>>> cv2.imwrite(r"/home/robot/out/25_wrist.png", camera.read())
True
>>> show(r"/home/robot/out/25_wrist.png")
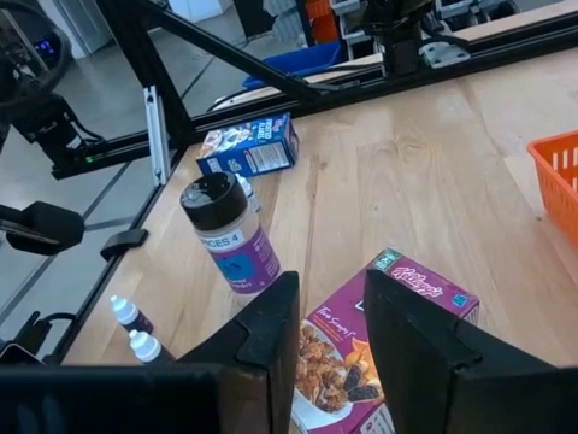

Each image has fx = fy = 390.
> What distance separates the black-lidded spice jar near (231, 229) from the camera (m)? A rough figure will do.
0.3
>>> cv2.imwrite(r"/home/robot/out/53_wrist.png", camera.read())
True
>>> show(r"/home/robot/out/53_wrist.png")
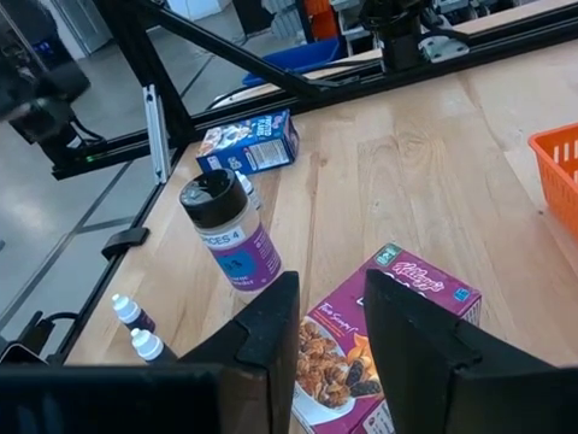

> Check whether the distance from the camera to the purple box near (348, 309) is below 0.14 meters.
No.
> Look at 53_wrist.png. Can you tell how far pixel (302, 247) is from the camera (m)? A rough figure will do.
0.4
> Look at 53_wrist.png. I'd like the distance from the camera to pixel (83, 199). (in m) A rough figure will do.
2.6
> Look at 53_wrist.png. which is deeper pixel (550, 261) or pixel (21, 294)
pixel (21, 294)
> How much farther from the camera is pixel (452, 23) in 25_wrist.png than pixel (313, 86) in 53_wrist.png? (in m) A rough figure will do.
1.4
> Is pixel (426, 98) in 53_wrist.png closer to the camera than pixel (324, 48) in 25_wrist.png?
Yes.
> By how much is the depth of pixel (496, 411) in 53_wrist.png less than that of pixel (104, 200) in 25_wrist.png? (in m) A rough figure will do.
2.5
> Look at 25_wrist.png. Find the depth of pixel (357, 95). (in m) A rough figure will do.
0.6
